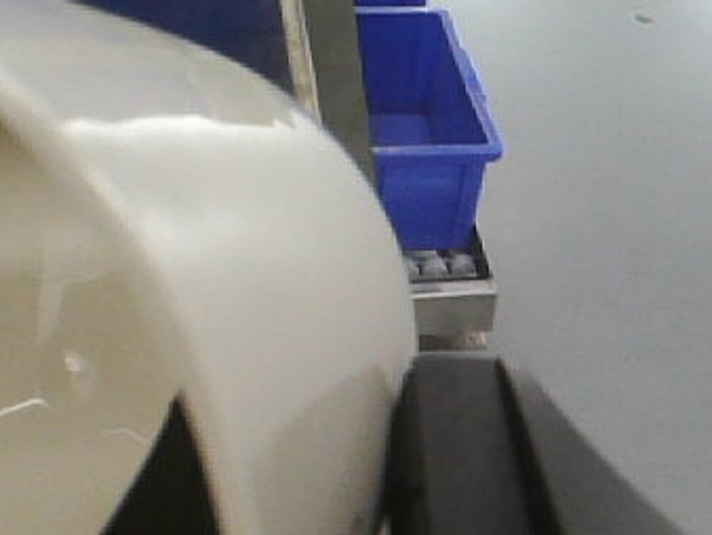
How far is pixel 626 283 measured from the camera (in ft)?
5.231

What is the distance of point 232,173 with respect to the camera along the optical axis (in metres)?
0.099

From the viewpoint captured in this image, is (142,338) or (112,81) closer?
(112,81)

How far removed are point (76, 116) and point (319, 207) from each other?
37 millimetres

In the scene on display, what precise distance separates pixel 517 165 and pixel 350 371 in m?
1.708

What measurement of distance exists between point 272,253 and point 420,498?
25 millimetres

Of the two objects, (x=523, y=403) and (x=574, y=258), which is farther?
(x=574, y=258)

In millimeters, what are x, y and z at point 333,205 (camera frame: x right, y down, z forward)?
(-3, -7, 117)

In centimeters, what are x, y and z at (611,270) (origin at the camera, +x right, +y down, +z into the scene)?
(39.1, 0.4, 161.1)

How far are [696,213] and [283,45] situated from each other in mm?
1184

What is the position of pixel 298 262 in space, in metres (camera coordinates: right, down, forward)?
(-0.006, -0.001, 0.101)

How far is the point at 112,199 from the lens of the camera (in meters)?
0.079

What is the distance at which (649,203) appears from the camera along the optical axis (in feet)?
5.620

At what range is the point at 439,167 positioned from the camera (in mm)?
1293

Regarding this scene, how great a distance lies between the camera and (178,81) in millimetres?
107

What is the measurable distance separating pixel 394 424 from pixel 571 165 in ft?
5.661

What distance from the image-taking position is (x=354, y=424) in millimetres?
102

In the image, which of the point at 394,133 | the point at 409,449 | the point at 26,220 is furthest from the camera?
the point at 394,133

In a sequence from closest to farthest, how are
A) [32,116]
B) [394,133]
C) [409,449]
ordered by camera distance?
[32,116]
[409,449]
[394,133]

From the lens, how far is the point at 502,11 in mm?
2112

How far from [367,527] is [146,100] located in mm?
46

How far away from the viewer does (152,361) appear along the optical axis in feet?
0.535

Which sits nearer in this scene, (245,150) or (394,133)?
(245,150)
